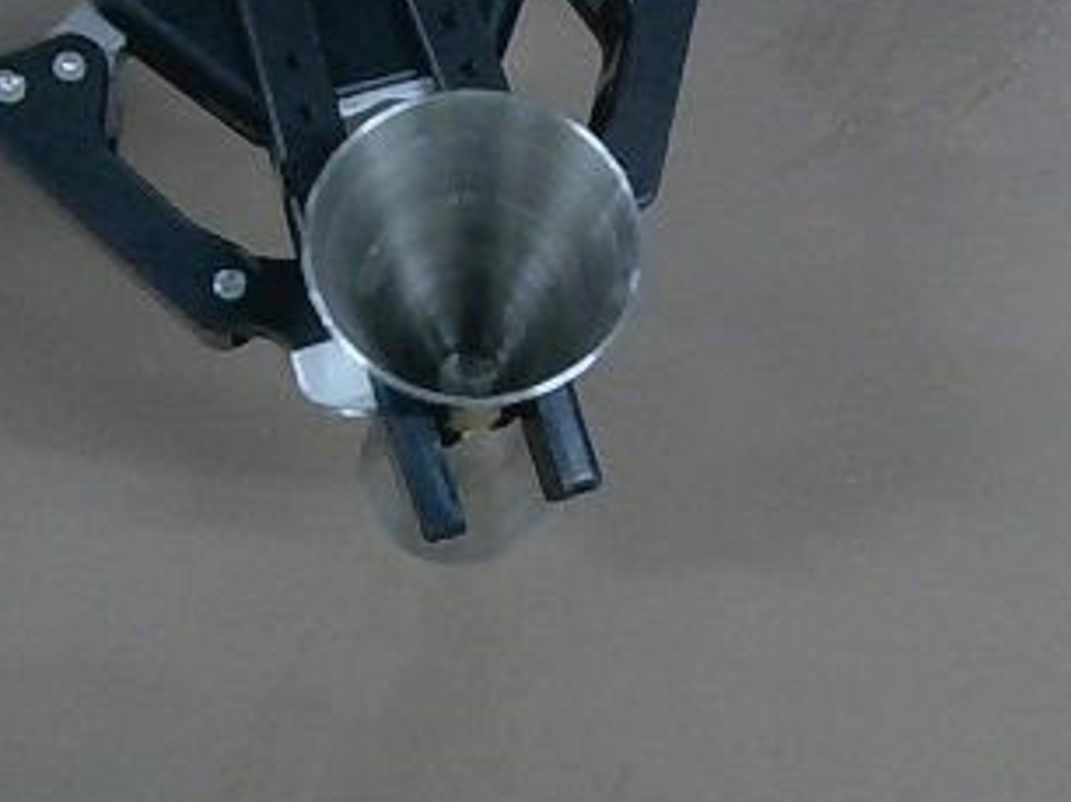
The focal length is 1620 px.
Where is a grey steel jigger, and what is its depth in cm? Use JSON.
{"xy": [474, 222], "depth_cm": 23.1}
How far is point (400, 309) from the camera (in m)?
0.23
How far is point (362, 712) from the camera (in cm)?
40.2
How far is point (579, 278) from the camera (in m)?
0.23
